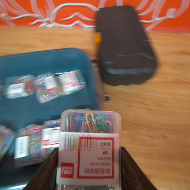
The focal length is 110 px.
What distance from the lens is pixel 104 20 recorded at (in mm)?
316

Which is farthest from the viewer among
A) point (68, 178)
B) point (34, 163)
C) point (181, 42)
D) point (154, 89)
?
point (181, 42)

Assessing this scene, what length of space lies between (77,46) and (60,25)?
0.15 meters

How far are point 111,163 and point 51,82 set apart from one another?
244mm

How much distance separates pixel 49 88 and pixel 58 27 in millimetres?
290

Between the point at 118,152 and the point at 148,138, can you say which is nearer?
the point at 118,152

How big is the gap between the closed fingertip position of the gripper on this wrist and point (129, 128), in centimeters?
18.8

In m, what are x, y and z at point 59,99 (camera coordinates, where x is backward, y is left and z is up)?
(-0.284, 0.097, -0.012)

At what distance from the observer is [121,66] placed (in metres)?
0.25

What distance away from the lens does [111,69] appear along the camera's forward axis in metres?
0.25

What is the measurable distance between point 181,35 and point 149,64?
0.26 metres

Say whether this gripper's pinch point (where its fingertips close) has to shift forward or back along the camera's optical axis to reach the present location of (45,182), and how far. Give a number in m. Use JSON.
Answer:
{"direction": "back", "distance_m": 0.032}

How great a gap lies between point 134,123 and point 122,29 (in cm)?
23.9

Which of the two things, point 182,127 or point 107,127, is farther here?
point 182,127

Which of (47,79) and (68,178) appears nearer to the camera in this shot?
(68,178)

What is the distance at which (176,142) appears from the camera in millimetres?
251

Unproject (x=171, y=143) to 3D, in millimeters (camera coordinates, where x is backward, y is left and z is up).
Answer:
(-249, -170, -102)

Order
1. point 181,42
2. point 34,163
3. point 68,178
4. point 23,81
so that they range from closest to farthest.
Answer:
point 68,178, point 34,163, point 23,81, point 181,42

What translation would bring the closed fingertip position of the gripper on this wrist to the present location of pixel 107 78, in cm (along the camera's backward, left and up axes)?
(-17.5, -3.5, 8.7)

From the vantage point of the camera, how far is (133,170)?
0.07 m

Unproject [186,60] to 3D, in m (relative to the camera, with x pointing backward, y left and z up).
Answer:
(-0.345, -0.286, 0.103)

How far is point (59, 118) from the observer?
26.3 cm

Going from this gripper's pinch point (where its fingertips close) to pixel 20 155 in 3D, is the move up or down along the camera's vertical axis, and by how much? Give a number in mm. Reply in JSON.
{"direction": "down", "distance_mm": 65}

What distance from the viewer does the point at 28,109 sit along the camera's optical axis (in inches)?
10.72

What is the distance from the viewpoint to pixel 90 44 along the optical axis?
0.37 m

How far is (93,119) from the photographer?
8.9 centimetres

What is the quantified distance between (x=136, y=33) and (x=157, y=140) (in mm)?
258
